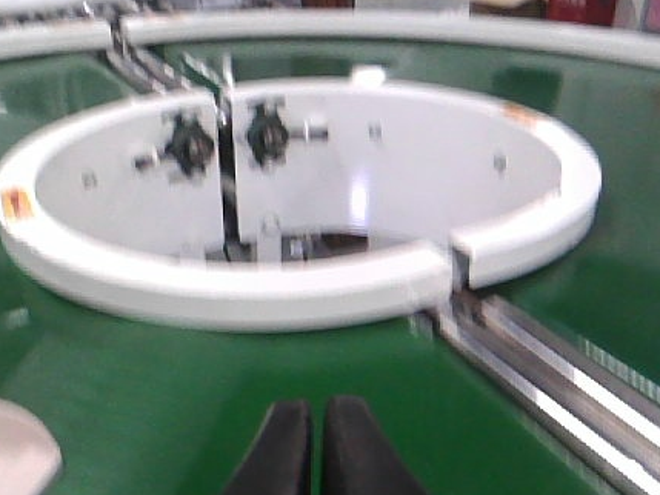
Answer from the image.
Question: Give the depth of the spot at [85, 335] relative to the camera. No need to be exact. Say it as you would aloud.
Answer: fifty-nine centimetres

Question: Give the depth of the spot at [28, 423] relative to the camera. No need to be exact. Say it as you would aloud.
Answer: forty-six centimetres

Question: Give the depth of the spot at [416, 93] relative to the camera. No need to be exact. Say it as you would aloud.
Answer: one hundred nine centimetres

